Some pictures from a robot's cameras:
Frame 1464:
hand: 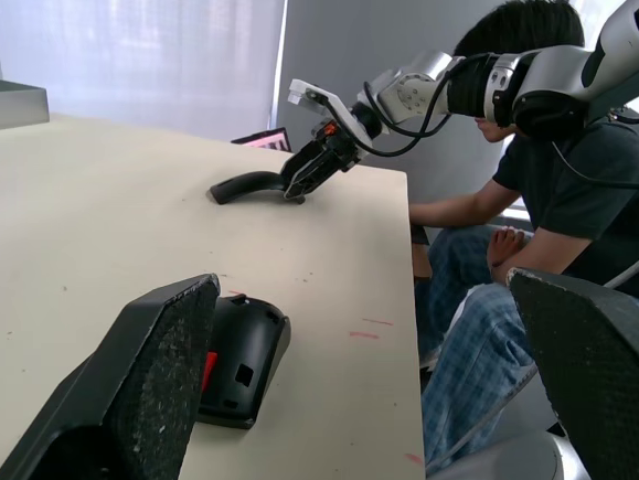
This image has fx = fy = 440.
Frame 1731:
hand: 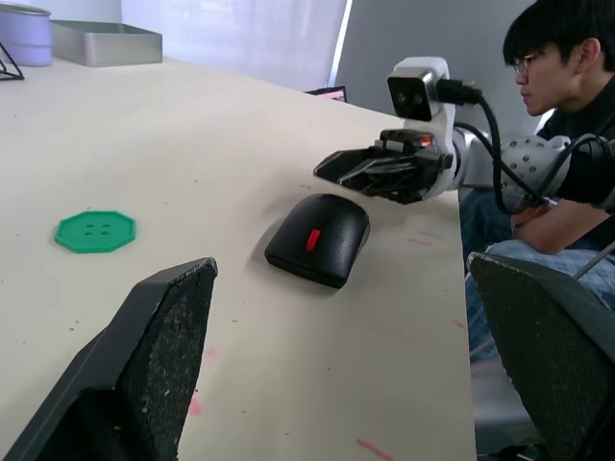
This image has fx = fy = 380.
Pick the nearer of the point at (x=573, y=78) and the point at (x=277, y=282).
The point at (x=277, y=282)
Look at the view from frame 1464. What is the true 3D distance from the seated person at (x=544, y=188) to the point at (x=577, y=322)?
931 mm
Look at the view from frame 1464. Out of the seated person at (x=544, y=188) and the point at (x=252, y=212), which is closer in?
The point at (x=252, y=212)
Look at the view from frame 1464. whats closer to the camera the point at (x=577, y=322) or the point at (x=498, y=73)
The point at (x=577, y=322)
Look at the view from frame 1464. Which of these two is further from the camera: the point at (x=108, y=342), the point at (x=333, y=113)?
The point at (x=333, y=113)
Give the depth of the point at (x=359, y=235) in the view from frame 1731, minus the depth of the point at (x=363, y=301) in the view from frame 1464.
-62 mm
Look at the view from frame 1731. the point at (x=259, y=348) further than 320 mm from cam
No
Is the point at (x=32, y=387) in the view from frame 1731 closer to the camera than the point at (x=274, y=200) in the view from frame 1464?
Yes
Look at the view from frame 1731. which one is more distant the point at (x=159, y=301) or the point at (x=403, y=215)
The point at (x=403, y=215)
